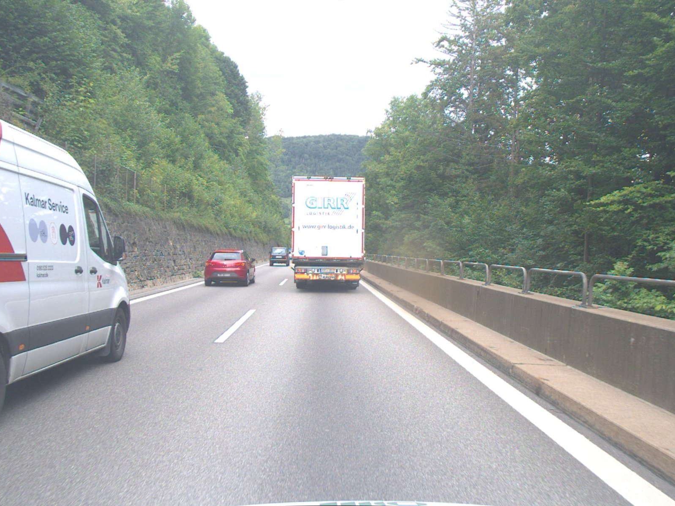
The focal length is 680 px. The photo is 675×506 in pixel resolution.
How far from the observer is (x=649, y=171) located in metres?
19.7

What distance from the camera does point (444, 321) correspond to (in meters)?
13.4

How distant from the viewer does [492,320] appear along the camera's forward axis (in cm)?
1238

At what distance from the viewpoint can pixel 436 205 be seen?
2025 inches

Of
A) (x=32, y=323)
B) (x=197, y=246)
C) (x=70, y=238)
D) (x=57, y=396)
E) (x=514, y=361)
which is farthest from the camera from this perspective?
(x=197, y=246)

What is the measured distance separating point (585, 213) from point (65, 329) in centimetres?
1831

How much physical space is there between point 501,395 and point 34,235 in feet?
16.1

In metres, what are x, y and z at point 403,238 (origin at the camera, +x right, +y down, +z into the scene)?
(7.02, -1.44, 73.12)

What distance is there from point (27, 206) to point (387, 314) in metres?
10.7

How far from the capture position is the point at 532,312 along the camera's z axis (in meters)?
10.2

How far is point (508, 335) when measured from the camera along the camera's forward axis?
11166mm

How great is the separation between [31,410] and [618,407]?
5252 millimetres

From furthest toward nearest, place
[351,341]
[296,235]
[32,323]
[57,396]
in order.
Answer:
[296,235]
[351,341]
[57,396]
[32,323]

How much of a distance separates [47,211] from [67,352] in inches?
56.8

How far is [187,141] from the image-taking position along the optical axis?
49309mm

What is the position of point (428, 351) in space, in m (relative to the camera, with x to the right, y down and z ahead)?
(1.38, 1.42, 10.33)

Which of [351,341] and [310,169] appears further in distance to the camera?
[310,169]

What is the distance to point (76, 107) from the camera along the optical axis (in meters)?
25.8

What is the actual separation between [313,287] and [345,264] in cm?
242

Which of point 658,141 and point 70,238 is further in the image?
point 658,141

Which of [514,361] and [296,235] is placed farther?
[296,235]

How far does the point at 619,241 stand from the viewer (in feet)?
81.5

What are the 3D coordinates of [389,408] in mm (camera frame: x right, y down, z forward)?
(497, 1426, 6551)
